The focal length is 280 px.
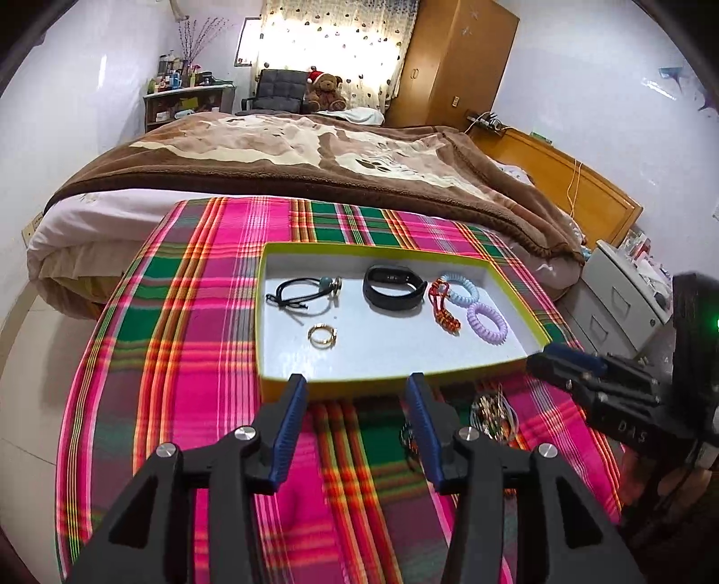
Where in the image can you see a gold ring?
(322, 335)

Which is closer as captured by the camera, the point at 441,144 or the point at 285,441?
the point at 285,441

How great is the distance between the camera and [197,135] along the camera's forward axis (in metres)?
0.721

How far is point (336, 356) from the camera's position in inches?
8.46

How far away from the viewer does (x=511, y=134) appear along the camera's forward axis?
1.380 meters

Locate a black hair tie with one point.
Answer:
[301, 294]

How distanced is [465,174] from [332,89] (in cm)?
158.8

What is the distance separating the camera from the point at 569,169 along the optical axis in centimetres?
101.9

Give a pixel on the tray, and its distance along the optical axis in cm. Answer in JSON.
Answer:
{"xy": [372, 386], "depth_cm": 17.7}

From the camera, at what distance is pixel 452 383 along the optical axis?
0.211 meters

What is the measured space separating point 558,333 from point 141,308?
497mm

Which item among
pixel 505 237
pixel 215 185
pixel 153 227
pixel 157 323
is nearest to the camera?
pixel 157 323

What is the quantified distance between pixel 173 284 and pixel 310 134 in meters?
1.142

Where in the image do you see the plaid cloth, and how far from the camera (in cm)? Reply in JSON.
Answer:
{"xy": [179, 351], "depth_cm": 18.2}

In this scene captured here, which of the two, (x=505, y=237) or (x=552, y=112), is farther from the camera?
(x=552, y=112)

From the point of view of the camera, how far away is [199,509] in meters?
0.112

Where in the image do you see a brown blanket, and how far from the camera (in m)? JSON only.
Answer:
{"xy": [314, 157], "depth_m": 0.768}

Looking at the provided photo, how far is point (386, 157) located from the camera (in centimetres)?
102.8

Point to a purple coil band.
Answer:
(487, 323)

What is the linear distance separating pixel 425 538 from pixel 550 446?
12.2 centimetres

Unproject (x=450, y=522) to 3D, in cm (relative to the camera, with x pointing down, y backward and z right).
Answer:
(14.3, -13.6, 6.4)

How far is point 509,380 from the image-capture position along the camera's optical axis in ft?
0.777

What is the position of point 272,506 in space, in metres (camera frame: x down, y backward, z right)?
(0.115, -0.127, -0.049)
